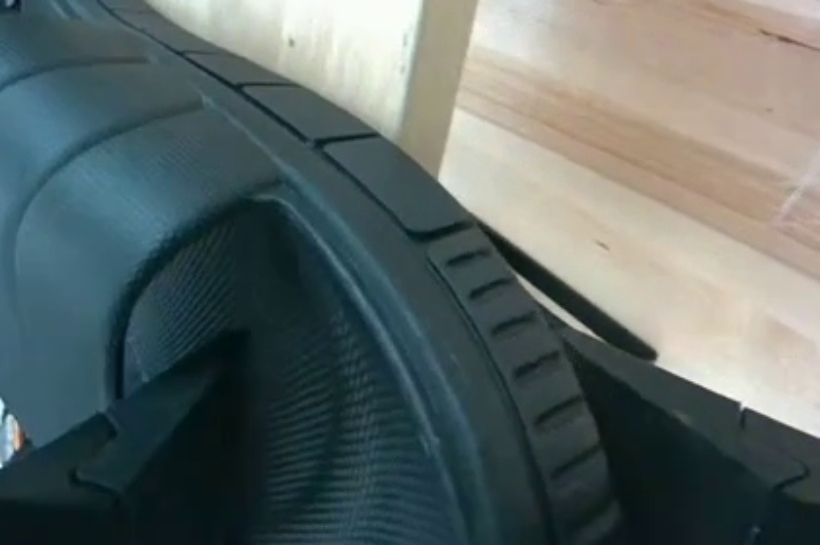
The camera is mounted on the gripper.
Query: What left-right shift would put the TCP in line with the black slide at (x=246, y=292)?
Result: Left 0.027 m.
